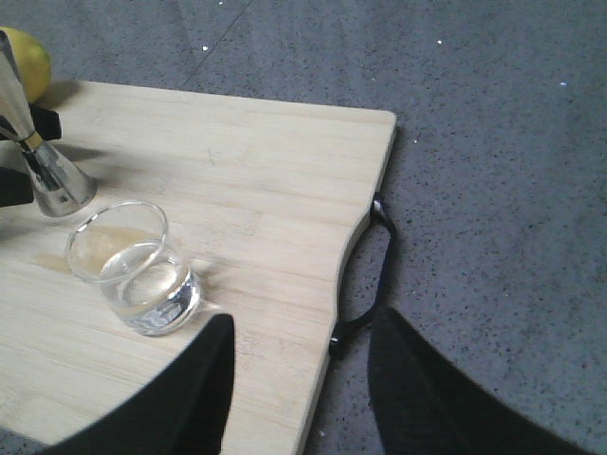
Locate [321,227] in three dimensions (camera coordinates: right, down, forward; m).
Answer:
(0.009, 0.006, 0.282)

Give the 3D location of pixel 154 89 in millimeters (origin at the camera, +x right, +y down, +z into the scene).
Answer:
(-134, -112, 408)

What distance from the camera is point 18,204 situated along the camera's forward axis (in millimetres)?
291

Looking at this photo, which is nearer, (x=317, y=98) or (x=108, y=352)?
(x=108, y=352)

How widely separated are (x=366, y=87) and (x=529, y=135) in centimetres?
13.7

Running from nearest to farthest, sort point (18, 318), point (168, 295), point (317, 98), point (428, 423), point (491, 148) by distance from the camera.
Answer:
point (428, 423) < point (168, 295) < point (18, 318) < point (491, 148) < point (317, 98)

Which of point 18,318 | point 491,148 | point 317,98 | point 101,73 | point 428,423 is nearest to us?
point 428,423

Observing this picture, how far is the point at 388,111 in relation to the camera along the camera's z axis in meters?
0.348

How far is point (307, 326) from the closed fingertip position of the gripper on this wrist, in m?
0.125

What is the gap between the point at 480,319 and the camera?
25.0 cm

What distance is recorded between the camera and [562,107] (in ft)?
1.167

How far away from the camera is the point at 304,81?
0.419 m

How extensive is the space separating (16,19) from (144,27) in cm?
18.9

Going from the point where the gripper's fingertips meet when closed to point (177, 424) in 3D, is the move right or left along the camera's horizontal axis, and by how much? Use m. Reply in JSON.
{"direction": "left", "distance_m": 0.020}

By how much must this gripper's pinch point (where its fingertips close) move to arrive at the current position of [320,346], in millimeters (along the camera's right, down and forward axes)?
(6, 32, 114)

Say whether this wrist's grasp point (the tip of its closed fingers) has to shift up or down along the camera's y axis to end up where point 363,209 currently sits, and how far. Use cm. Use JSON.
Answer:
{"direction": "up", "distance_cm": 3.7}

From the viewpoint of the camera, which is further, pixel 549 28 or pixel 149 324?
pixel 549 28

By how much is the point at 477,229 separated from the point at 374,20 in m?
0.284

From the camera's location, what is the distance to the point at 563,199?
29.8cm

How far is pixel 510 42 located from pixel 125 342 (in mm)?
398

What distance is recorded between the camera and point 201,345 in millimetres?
94

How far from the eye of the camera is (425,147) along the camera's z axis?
0.344 meters

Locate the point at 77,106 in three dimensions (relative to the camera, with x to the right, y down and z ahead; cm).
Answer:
(-19.7, -9.5, 40.2)

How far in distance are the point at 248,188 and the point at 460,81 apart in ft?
0.682

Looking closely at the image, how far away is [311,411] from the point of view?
0.710 ft

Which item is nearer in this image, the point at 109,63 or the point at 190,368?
the point at 190,368

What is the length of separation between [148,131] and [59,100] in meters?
0.109
